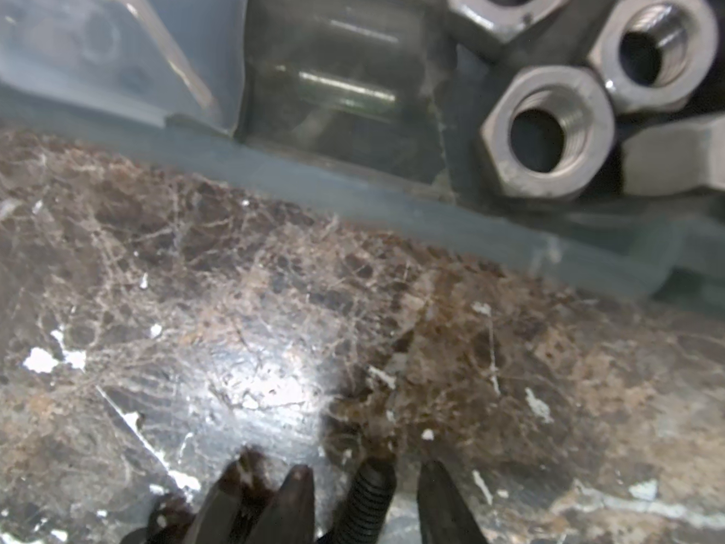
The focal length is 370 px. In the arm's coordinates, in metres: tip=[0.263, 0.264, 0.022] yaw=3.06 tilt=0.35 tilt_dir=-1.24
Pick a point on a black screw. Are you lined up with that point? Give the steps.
Black screw: pixel (366, 510)
Spot straight below the gripper: (366, 476)
Gap right in the image: about 0.001 m
Gap up in the image: about -0.008 m
Image right, in the arm's axes = (cos(yaw), sin(yaw)) = (cos(3.06), sin(3.06)) = (-0.997, 0.082)
Image up, in the arm's axes = (-sin(yaw), cos(yaw)) = (-0.082, -0.997)
Move = gap right * image right + gap up * image up = 0.001 * (-0.997, 0.082) + (-0.008) * (-0.082, -0.997) = (0.000, 0.008) m
New position = tip + move = (0.263, 0.264) + (0.000, 0.008) = (0.263, 0.272) m
Distance to move = sqrt(0.000^2 + 0.008^2) = 0.008 m
Lined up (within 0.02 m)? 0.008 < 0.02, so yes
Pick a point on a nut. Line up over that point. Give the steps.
Nut: pixel (218, 518)
Spot straight below the gripper: (366, 476)
Gap right in the image: about -0.036 m
Gap up in the image: about -0.009 m
Image right, in the arm's axes = (cos(yaw), sin(yaw)) = (cos(3.06), sin(3.06)) = (-0.997, 0.082)
Image up, in the arm's axes = (-sin(yaw), cos(yaw)) = (-0.082, -0.997)
Move = gap right * image right + gap up * image up = -0.036 * (-0.997, 0.082) + (-0.009) * (-0.082, -0.997) = (0.037, 0.006) m
New position = tip + move = (0.263, 0.264) + (0.037, 0.006) = (0.300, 0.270) m
Distance to move = sqrt(0.037^2 + 0.006^2) = 0.037 m
Lined up to begin with (within 0.02 m)? 0.037 >= 0.02, so no
